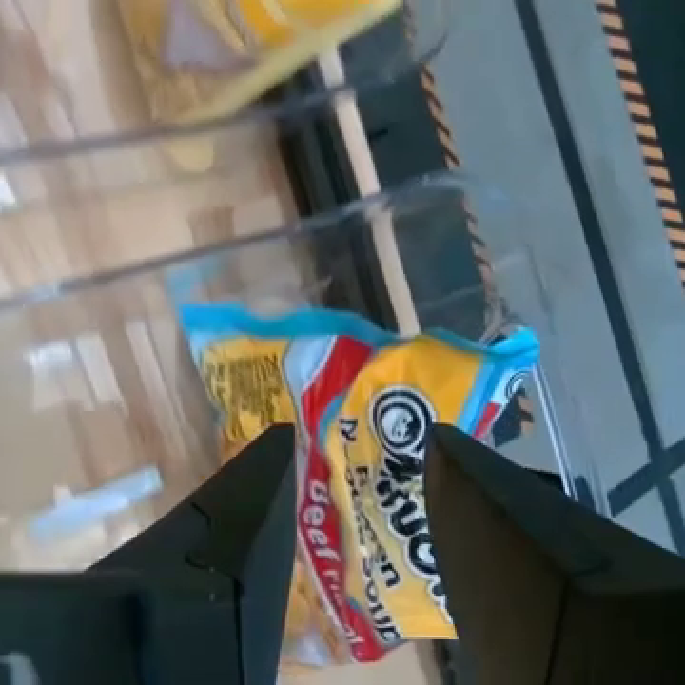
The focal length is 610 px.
Input: Tell me if the tool tip is pointed at the blue-yellow packet at (250, 381) with no more than 25mm of miss. (yes/no)
Output: No
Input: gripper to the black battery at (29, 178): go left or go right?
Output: I can't find the black battery in this picture.
